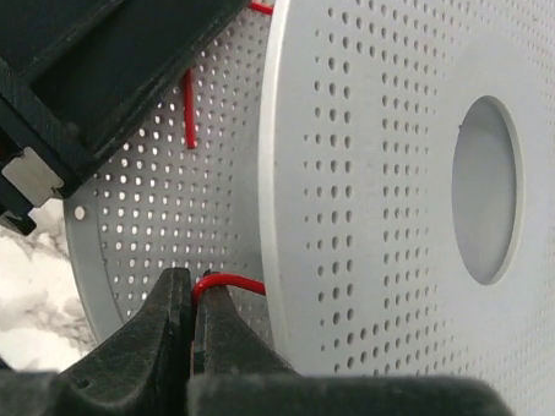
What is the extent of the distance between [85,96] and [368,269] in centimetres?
7.7

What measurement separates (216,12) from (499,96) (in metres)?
0.094

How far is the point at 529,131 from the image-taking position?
199 millimetres

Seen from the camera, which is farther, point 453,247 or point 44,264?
point 44,264

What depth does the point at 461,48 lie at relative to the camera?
0.156 metres

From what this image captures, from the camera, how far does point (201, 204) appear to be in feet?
0.552

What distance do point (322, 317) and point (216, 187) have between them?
0.246 ft

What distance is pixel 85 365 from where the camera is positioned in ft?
0.260

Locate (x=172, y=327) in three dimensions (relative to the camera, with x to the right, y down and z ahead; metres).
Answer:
(-0.020, 0.023, 0.099)

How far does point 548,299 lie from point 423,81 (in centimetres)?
12.3

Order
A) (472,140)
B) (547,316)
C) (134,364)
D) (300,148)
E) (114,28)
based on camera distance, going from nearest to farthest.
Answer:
(134,364), (300,148), (114,28), (472,140), (547,316)

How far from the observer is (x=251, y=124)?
0.181 meters

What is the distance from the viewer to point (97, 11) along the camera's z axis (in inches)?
4.85

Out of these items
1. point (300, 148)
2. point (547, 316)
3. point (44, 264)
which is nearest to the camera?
point (300, 148)

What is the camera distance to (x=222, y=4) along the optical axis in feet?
0.484

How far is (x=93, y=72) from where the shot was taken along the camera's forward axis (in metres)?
0.123

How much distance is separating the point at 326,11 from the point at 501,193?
113 mm

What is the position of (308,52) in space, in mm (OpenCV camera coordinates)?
(6, -31, 106)

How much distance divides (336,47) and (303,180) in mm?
30

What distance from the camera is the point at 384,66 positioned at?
5.00 inches

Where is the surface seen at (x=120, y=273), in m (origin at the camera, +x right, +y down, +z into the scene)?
(-0.046, 0.019, 0.150)

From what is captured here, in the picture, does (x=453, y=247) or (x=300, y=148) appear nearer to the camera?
(x=300, y=148)

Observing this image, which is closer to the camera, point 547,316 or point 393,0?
point 393,0
